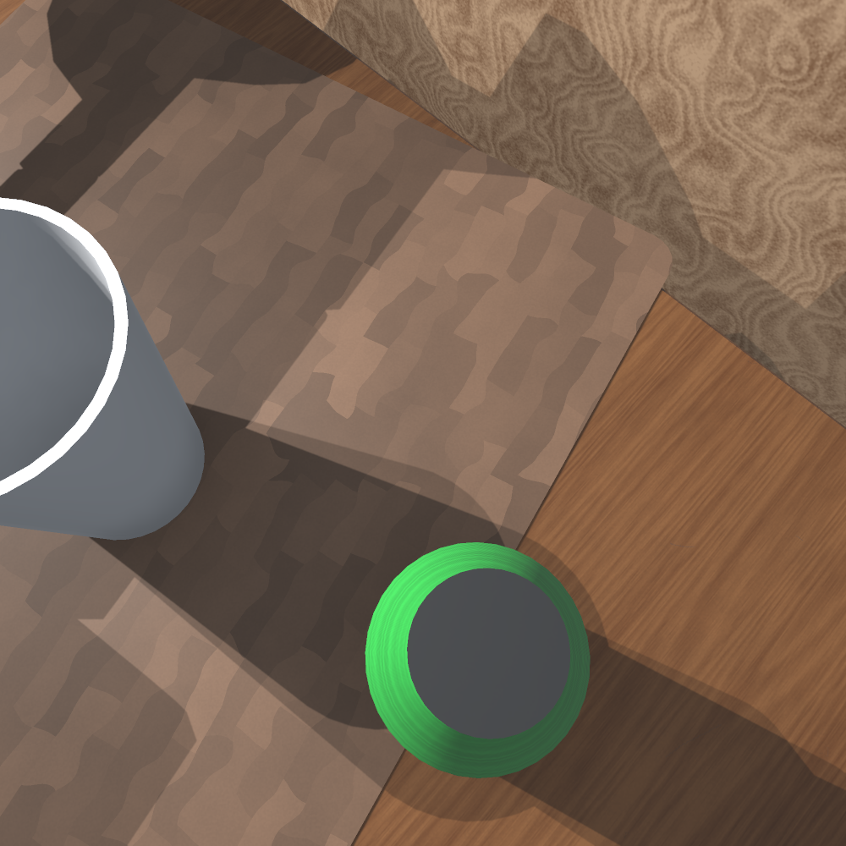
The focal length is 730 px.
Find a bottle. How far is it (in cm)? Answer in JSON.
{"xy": [477, 660], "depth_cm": 13.4}
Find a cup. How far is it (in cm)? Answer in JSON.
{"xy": [59, 374], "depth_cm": 23.8}
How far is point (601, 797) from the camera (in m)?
0.223
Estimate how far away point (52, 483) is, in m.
0.161
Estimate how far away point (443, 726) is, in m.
0.146
